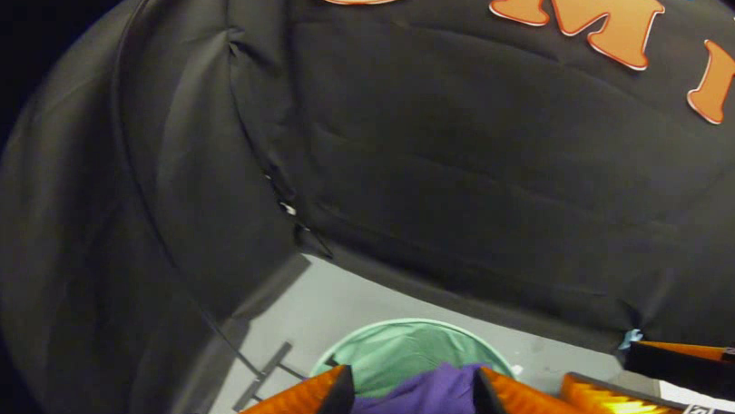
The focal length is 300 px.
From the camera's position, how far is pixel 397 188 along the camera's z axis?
0.773 meters

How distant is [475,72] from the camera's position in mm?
509

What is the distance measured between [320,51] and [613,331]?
1.330m

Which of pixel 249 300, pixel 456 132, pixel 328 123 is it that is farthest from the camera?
pixel 249 300

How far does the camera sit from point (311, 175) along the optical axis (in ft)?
2.804

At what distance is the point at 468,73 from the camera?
1.695ft

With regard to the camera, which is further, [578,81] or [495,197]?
[495,197]

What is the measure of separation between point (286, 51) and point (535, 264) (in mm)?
977

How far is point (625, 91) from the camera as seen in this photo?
37.7 centimetres

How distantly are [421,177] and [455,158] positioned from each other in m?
0.107

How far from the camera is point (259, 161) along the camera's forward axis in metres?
0.812

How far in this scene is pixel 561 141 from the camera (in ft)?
1.712

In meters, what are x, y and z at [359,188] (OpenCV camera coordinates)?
(-0.023, -0.060, 0.823)

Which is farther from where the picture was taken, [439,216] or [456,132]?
[439,216]

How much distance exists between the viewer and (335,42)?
0.570 meters

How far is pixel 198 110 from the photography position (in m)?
0.600

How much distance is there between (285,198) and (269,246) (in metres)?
0.184

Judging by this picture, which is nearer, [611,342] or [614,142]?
[614,142]

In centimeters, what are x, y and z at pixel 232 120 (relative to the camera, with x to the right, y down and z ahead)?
(-36.8, -27.4, 69.4)

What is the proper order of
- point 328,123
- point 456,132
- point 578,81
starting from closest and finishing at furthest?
1. point 578,81
2. point 456,132
3. point 328,123

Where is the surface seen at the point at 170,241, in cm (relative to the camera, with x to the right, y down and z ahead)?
(-52.5, 7.6, 63.0)

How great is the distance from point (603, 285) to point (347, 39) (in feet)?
3.418

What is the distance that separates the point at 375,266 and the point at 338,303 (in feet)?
0.672
